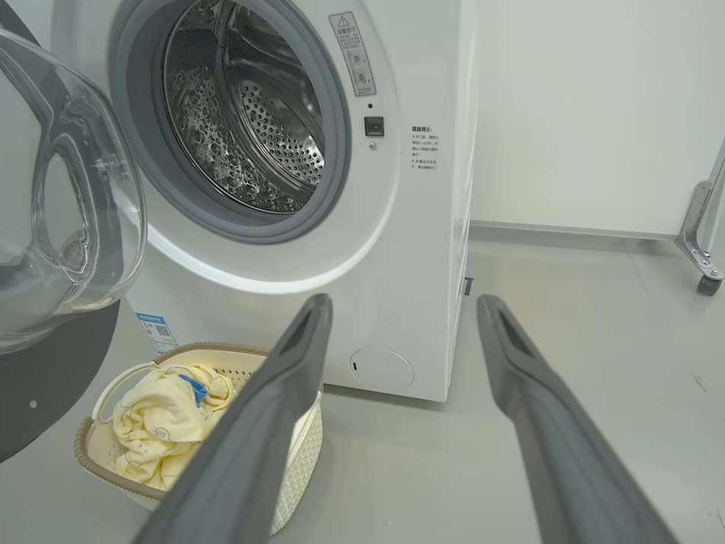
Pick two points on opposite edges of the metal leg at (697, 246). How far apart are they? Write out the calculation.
Physical size ≈ 25.7 cm
Edges: (692, 195), (703, 293)
Size in the image = √((703 - 692)² + (293 - 195)²) = 99 px
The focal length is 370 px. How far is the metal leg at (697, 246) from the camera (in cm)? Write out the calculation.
Depth = focal length · physical size / size in the image = 370 · 25.7 / 99 = 96.1 cm
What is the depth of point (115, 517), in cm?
51.9
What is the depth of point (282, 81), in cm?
75.5
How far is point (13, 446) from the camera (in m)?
0.304
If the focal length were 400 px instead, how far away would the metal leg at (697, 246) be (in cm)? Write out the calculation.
Depth = focal length · physical size / size in the image = 400 · 25.7 / 99 = 103.8 cm
